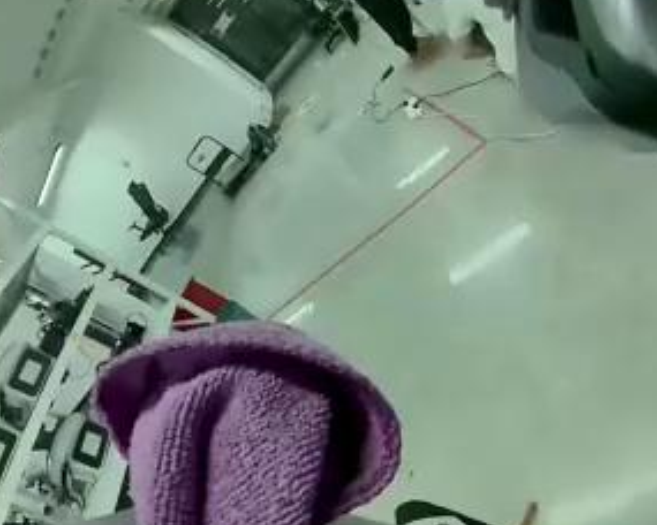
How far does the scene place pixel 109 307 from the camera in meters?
2.018

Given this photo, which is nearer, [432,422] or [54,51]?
[432,422]

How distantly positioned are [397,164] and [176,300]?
1.604 metres

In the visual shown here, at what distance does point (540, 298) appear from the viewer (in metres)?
1.122

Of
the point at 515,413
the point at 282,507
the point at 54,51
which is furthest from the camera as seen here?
the point at 54,51

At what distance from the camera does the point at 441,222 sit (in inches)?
66.03

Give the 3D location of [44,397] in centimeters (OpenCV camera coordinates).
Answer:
(-112.7, 51.9, 102.3)

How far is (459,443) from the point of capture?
3.310 feet

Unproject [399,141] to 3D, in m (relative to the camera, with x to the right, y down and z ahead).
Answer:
(0.482, -0.797, 2.374)

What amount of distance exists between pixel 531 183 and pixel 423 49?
2091mm

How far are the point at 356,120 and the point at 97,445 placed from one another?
3115mm

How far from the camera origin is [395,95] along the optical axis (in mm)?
2811

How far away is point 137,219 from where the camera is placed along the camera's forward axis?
5.192m

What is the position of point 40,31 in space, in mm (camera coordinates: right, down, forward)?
(-2610, -2514, 2494)

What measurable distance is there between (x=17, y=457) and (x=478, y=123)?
102.87 inches

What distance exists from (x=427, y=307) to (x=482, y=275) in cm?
24.9

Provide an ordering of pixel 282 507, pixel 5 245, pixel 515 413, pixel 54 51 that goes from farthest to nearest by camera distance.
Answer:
pixel 54 51 > pixel 5 245 > pixel 515 413 > pixel 282 507

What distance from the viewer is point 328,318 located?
187.2 cm

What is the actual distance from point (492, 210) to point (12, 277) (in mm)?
2188

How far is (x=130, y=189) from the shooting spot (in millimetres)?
4873

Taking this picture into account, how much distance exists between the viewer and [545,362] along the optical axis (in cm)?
99.1

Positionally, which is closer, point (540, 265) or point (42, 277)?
point (540, 265)

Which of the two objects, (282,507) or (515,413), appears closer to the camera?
(282,507)
